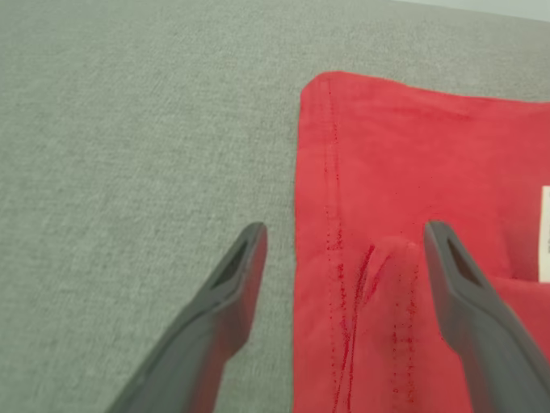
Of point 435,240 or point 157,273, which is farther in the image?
point 157,273

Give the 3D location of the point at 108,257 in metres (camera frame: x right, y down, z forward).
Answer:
(-0.060, 0.019, 0.151)

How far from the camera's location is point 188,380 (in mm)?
68

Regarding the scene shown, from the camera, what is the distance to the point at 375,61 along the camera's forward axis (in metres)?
0.24

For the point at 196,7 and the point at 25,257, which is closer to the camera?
the point at 25,257

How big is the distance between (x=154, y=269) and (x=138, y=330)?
2.2cm

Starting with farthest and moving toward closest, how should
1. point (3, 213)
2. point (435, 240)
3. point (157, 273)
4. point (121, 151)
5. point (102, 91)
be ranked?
point (102, 91) > point (121, 151) > point (3, 213) > point (157, 273) > point (435, 240)

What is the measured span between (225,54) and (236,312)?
203 mm

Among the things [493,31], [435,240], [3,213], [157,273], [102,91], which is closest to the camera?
[435,240]

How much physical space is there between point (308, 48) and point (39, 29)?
0.600 ft

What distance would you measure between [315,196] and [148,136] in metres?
0.09

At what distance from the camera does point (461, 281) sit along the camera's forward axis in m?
0.08

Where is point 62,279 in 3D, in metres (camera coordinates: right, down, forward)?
(-0.074, 0.026, 0.147)

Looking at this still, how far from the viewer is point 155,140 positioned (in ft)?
0.63

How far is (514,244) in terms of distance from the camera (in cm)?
14.4

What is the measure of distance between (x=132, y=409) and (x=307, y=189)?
114 mm

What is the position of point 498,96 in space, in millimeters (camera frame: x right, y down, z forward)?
(131, -66, 214)

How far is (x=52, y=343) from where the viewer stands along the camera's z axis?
0.437ft

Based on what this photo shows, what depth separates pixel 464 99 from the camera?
0.662 ft

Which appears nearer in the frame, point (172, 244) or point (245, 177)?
point (172, 244)

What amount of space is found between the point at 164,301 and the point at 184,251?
2.0cm

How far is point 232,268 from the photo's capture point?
93 millimetres

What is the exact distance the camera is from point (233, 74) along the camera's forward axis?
9.10 inches
